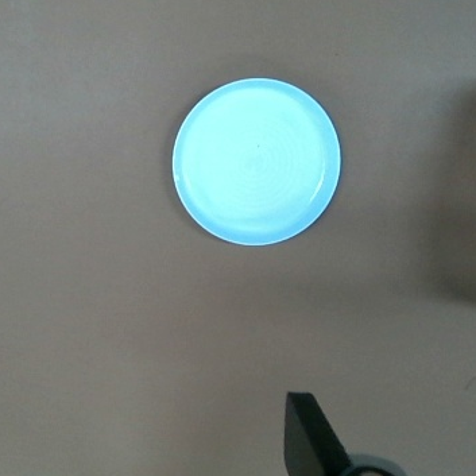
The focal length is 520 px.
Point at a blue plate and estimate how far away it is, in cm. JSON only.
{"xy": [256, 147], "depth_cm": 59.4}
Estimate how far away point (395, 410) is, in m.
0.637
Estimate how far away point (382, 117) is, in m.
0.584
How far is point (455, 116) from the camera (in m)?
0.579
